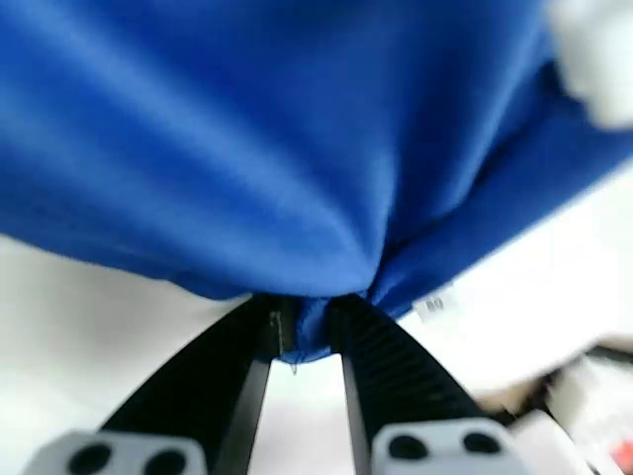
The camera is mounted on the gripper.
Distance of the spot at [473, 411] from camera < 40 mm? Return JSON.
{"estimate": false}
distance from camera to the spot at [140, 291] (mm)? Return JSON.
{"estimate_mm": 105}
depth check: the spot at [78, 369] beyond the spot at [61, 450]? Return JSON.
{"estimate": true}
